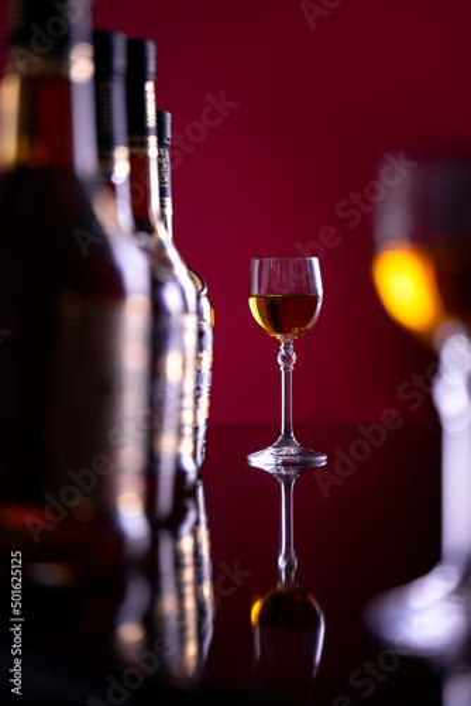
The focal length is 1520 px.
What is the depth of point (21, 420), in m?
0.858
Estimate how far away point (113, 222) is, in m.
0.919
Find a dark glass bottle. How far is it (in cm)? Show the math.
Position in the image: (165, 292)
Edges: (131, 38), (182, 492)
Apparent size = sqrt((182 - 131)^2 + (492 - 38)^2) = 457 px
Real size: about 28.5 cm
Depth = focal length * real size / apparent size = 1520 * 28.5 / 457 = 94.8 cm
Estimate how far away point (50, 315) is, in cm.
86.4
